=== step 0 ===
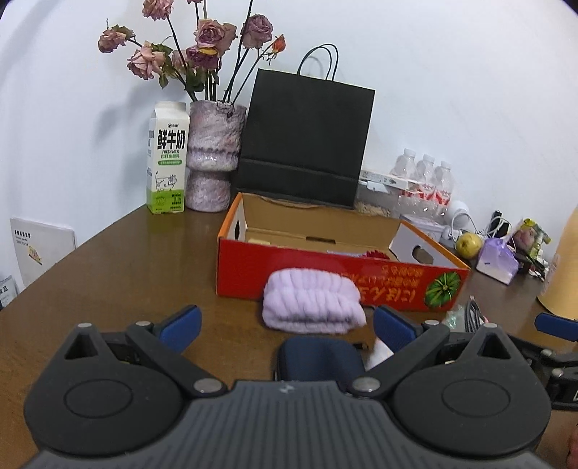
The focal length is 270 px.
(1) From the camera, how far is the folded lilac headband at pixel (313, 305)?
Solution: 0.239 meters
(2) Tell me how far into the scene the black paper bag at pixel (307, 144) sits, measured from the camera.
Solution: 0.530 meters
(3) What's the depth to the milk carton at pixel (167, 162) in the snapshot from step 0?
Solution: 0.484 meters
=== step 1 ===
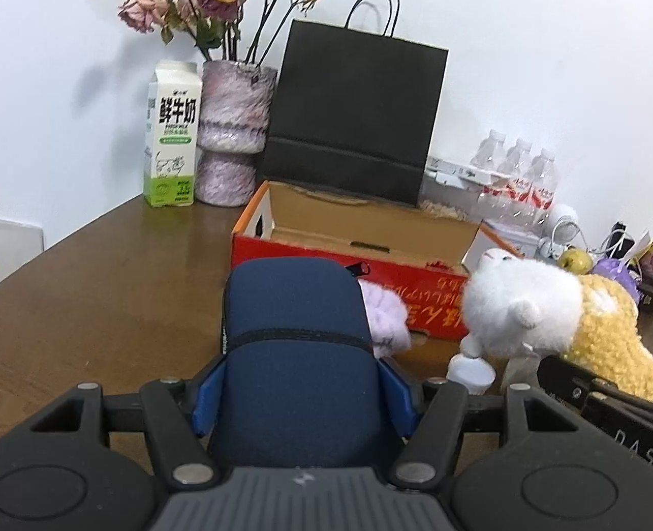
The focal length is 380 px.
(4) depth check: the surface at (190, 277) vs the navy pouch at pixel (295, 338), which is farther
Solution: the surface at (190, 277)
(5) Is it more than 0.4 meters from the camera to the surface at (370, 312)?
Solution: no
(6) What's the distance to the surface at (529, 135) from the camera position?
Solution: 0.658 meters
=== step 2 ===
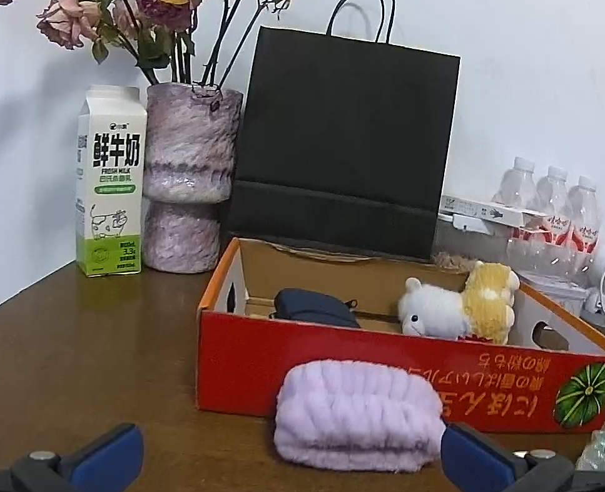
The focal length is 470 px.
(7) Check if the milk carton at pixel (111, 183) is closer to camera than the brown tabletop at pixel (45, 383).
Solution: no
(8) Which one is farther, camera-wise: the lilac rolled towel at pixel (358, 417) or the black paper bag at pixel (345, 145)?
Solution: the black paper bag
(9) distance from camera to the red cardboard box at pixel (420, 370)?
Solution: 0.282 meters
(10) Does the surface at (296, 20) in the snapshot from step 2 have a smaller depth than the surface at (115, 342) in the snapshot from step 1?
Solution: no
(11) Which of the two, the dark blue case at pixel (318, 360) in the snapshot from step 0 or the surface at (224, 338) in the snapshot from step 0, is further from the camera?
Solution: the surface at (224, 338) in the snapshot from step 0
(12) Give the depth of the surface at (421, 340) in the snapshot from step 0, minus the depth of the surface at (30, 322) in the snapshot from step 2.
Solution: -0.300 meters
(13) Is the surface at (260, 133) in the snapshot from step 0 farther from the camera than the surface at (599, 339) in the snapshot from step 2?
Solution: yes
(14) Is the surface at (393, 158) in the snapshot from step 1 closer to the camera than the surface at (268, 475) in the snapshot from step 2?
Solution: no
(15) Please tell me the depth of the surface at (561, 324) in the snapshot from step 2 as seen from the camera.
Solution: 0.400 meters
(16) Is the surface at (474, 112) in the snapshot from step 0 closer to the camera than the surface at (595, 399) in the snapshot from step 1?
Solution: no
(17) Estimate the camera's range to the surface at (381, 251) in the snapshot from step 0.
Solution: 0.526 meters
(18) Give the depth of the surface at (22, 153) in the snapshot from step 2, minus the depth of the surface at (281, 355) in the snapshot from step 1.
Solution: 0.531 meters
